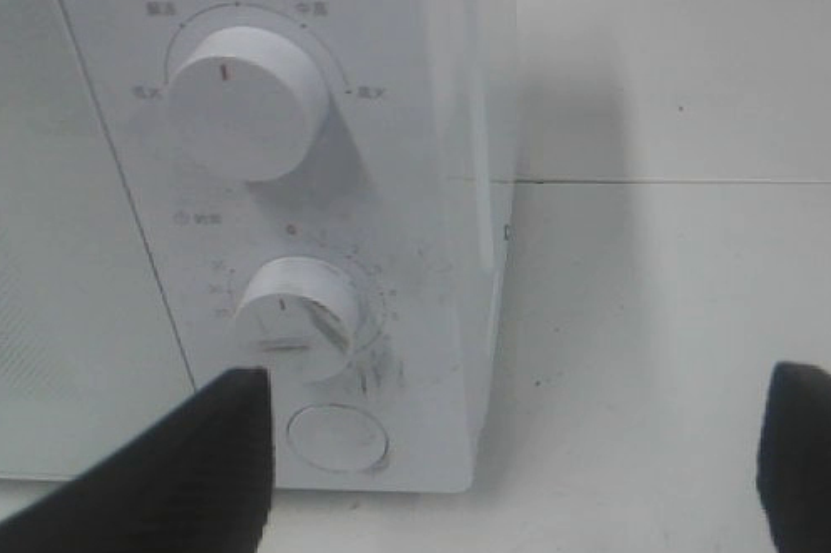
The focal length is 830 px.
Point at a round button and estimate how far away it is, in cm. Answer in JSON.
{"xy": [333, 436], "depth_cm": 29.7}
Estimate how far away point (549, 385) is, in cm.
38.4
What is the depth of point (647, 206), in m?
0.510
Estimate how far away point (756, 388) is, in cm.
38.1
